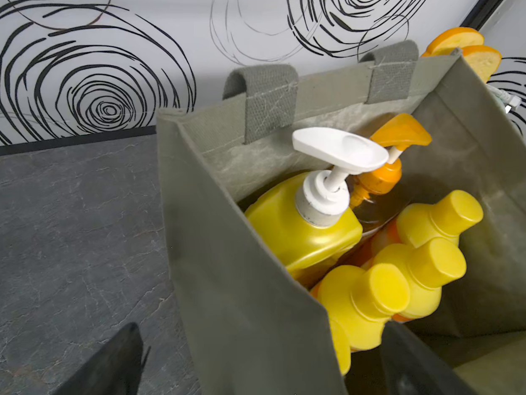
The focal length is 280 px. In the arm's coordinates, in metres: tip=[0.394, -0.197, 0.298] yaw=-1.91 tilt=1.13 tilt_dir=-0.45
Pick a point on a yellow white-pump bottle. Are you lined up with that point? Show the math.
Yellow white-pump bottle: pixel (301, 217)
Where the gripper would land if lowered straight down: (208, 380)
Offset right in the picture: about 0.045 m
Offset up in the picture: about 0.083 m
Picture right, in the arm's axes = (cos(yaw), sin(yaw)) = (cos(-1.91), sin(-1.91)) = (-0.333, -0.943)
Picture up, in the arm's axes = (-sin(yaw), cos(yaw)) = (0.943, -0.333)
Move = offset right * picture right + offset up * picture up = 0.045 * (-0.333, -0.943) + 0.083 * (0.943, -0.333) = (0.063, -0.070) m
Target = tip + move = (0.394, -0.197) + (0.063, -0.070) = (0.457, -0.267) m
Length of the move = sqrt(0.063^2 + (-0.070)^2) = 0.094 m
Lined up (within 0.02 m)? 0.094 >= 0.02, so no
